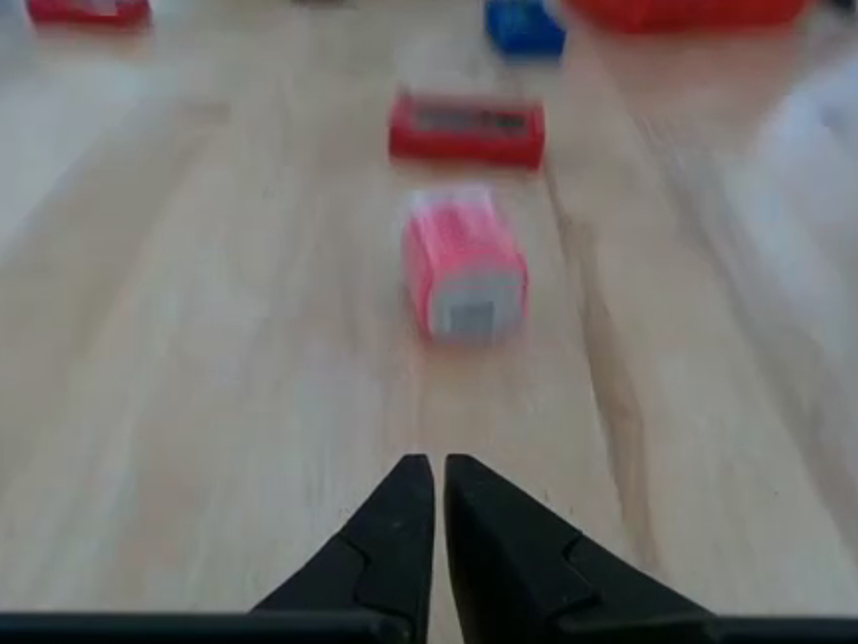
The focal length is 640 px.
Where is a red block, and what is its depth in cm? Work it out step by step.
Pixel: (444, 127)
Opposite edges: (390, 123), (544, 136)
Span in the image = √((544 - 390)² + (136 - 123)²) = 155 px
Real span ≈ 6.1 cm
Distance from the camera = focal length × real span / span in the image = 640 × 6.1 / 155 = 25.2 cm
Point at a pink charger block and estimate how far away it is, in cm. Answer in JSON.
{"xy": [462, 258], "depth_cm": 16.6}
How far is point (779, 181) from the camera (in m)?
0.260
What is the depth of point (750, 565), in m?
0.135
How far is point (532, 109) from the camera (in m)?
0.267
